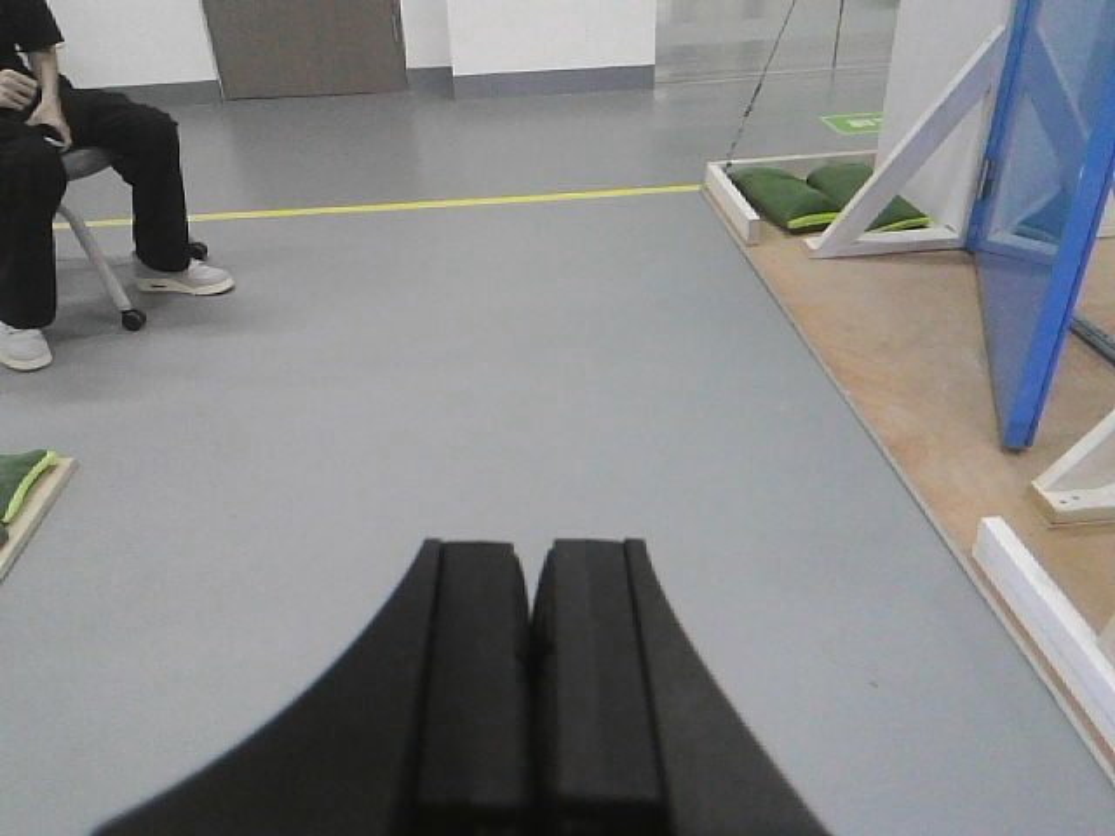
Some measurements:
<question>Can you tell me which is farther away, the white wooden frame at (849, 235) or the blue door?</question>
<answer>the white wooden frame</answer>
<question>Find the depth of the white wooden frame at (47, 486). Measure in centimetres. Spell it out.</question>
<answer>one hundred sixty-one centimetres</answer>
